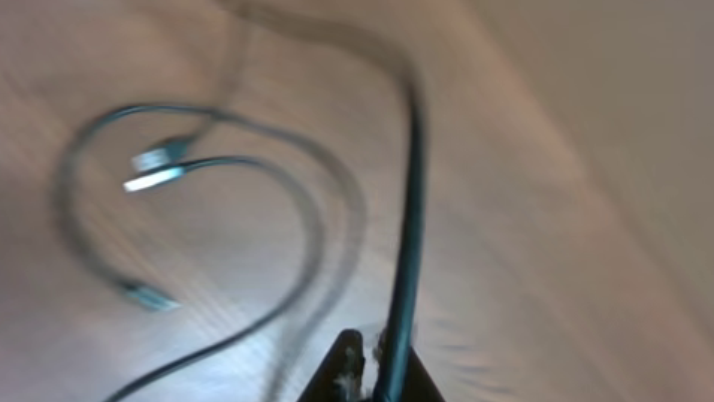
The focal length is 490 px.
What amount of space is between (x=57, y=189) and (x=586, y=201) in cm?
49.4

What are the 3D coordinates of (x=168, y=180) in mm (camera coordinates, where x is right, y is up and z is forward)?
(-138, 15, 360)

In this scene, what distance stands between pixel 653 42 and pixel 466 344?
1.014ft

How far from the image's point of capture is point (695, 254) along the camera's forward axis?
0.519 m

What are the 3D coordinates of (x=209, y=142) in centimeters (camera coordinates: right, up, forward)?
(-11.2, 4.5, 37.4)

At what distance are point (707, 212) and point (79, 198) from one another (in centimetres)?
56.0

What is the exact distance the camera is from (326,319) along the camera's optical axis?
0.393 meters

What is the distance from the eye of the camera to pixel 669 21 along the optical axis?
0.375 meters

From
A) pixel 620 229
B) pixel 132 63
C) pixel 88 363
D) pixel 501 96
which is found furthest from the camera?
pixel 620 229

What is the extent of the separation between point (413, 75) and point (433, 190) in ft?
0.365

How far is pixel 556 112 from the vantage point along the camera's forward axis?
0.512 m

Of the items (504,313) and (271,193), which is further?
(504,313)

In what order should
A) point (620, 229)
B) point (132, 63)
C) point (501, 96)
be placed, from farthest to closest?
point (620, 229), point (501, 96), point (132, 63)

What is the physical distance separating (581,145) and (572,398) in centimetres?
26.3

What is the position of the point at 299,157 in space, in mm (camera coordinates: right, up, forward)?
(-47, 36, 401)

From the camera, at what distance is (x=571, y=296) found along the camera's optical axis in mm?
498

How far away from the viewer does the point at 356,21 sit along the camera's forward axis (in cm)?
43.9

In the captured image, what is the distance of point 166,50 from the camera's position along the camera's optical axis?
371mm

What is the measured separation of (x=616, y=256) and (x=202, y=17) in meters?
0.486

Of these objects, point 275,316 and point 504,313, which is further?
point 504,313

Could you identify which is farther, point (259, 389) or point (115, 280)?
point (259, 389)

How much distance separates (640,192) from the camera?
1.671ft

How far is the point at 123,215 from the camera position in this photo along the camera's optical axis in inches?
13.60
